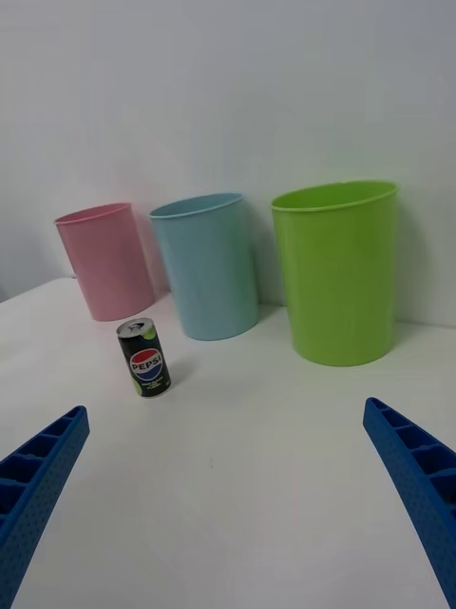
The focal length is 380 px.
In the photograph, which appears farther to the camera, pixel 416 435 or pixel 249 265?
pixel 249 265

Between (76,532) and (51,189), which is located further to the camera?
(51,189)

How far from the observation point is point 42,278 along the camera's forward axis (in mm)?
1281

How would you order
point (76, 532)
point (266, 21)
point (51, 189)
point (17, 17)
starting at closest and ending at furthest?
point (76, 532)
point (266, 21)
point (17, 17)
point (51, 189)

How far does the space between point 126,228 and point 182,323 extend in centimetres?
24.3

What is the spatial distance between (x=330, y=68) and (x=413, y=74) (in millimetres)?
108

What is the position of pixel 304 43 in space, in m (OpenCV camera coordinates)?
(0.109, -0.357, 0.499)

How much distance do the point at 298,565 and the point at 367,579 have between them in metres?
0.051

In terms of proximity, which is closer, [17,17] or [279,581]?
[279,581]

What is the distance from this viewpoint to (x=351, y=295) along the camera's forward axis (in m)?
0.471

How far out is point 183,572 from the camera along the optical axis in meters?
0.305

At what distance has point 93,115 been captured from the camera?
789mm

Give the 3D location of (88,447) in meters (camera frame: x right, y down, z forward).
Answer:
(-0.168, 0.174, 0.460)

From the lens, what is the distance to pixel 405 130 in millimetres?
478

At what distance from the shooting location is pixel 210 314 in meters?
0.627

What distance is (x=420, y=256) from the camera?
1.752ft

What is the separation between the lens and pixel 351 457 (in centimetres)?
37.8

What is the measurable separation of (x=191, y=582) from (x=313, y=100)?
584 millimetres

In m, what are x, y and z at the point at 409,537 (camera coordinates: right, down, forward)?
(0.150, 0.185, 0.297)

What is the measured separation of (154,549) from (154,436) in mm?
145

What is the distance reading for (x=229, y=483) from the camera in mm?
376

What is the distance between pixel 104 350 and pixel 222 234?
0.313m

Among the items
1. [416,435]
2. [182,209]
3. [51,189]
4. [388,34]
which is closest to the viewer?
[416,435]
